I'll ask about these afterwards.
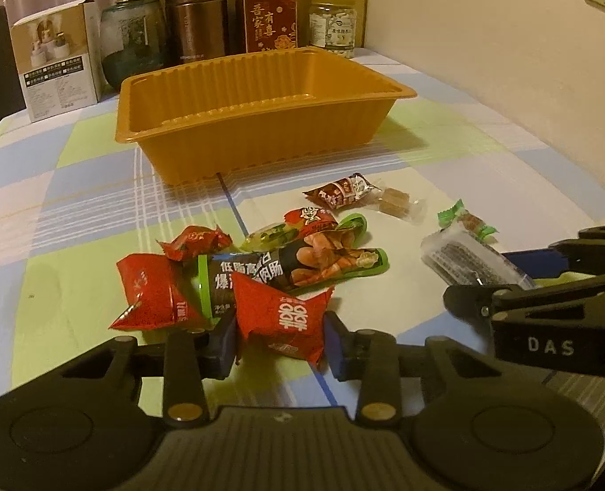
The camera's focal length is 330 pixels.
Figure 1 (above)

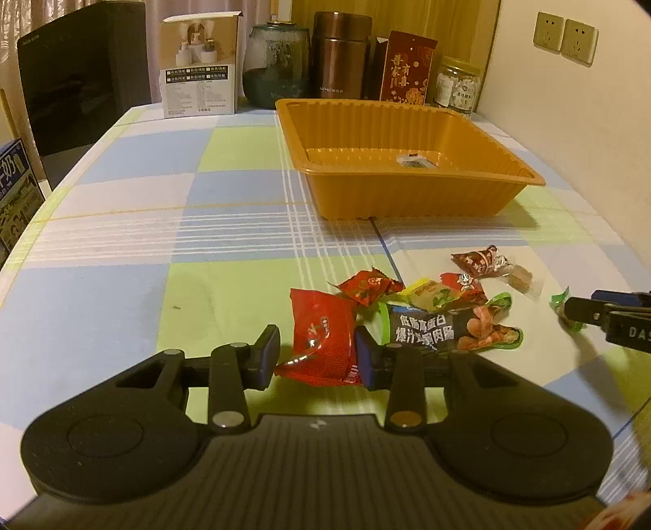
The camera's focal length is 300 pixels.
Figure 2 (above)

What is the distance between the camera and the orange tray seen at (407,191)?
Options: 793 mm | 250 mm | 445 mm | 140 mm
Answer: 250 mm
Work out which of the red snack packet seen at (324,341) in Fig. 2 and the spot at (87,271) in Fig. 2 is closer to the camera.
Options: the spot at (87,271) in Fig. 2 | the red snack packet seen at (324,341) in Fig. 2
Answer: the red snack packet seen at (324,341) in Fig. 2
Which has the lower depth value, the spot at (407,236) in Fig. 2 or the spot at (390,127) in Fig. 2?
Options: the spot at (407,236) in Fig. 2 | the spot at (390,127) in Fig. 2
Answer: the spot at (407,236) in Fig. 2
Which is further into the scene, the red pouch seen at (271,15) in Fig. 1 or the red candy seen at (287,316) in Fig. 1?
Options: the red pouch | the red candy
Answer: the red pouch
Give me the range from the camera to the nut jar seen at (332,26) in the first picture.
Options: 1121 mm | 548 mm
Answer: 548 mm
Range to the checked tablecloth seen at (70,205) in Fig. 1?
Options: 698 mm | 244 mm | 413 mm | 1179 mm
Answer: 244 mm
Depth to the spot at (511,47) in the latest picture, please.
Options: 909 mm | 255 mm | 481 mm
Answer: 481 mm
